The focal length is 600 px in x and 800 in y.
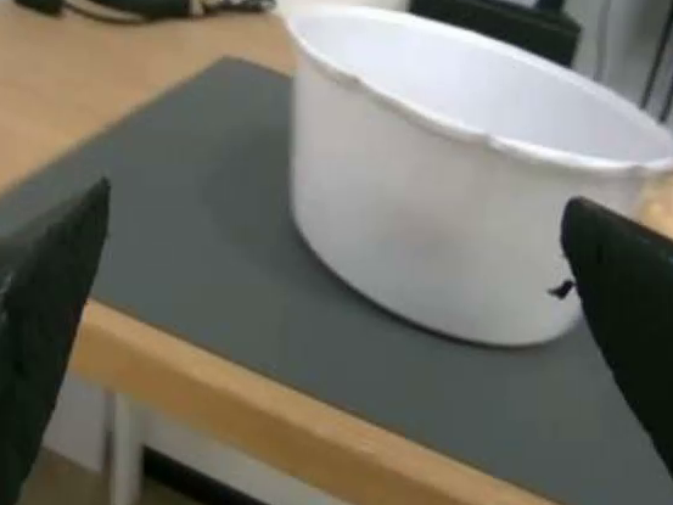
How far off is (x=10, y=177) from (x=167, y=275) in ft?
0.402

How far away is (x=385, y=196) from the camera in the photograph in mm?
307

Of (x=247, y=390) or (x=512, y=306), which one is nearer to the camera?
(x=247, y=390)

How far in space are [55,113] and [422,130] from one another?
29.3 centimetres

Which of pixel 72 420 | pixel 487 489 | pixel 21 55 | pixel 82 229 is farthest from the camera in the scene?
pixel 72 420

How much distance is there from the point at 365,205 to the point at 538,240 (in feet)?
0.285

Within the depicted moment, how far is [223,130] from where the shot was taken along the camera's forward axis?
0.476m

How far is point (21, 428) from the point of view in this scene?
9.0 centimetres

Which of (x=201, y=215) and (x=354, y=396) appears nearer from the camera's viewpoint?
(x=354, y=396)

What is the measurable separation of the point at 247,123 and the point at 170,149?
0.090m

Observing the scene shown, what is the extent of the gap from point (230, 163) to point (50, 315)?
0.341 metres

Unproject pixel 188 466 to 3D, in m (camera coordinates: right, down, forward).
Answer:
(-0.306, 0.328, 1.203)

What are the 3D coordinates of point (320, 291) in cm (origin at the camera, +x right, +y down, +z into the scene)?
(-1.0, 1.6, 33.8)

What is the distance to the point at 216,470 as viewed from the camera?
1199mm

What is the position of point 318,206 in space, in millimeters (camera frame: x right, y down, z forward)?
(-11, -21, 345)

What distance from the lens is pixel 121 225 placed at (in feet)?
1.103

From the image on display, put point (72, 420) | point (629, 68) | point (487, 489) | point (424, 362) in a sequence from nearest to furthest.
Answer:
point (487, 489)
point (424, 362)
point (72, 420)
point (629, 68)

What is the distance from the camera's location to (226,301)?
1.022 ft

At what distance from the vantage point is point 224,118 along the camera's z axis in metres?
0.494

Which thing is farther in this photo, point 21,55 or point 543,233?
point 21,55

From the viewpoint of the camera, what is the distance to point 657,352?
0.103 meters

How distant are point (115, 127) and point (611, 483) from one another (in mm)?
362

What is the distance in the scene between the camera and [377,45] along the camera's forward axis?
1.492 ft
